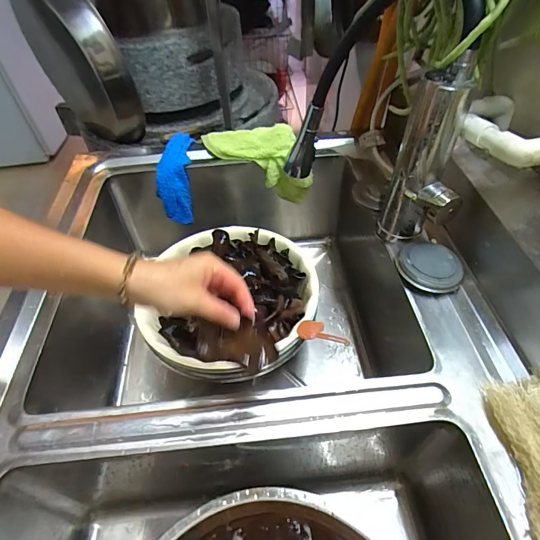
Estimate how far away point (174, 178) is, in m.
0.718
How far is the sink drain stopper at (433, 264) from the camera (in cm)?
48.8
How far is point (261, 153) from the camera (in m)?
0.704
